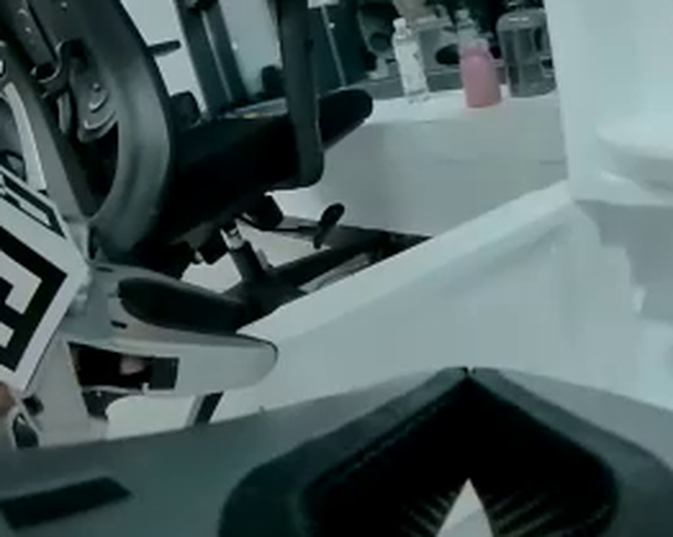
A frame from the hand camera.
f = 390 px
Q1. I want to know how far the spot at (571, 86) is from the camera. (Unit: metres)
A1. 0.203

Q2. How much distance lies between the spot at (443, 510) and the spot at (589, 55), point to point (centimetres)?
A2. 25.4

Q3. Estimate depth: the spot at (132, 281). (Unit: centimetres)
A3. 24.5

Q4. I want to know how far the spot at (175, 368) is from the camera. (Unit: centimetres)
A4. 21.0

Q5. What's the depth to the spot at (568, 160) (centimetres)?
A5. 23.9

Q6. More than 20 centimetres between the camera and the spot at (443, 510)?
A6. no

